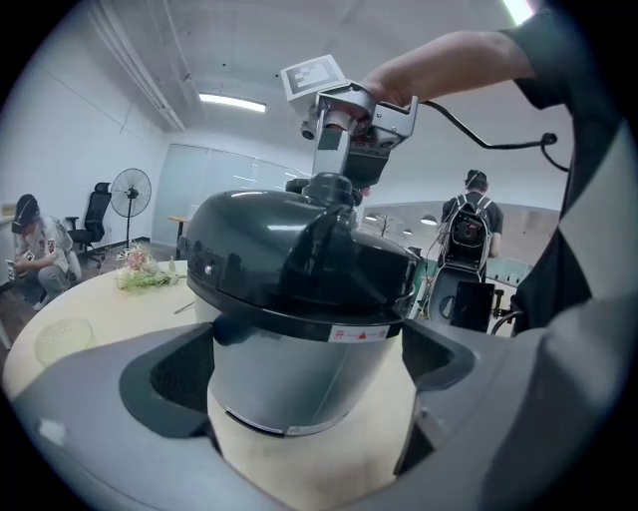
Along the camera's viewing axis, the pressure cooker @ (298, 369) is 7 cm out.
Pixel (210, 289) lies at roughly 7 cm from the camera.
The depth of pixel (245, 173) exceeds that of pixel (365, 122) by 315 cm.
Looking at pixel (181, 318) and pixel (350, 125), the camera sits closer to pixel (350, 125).
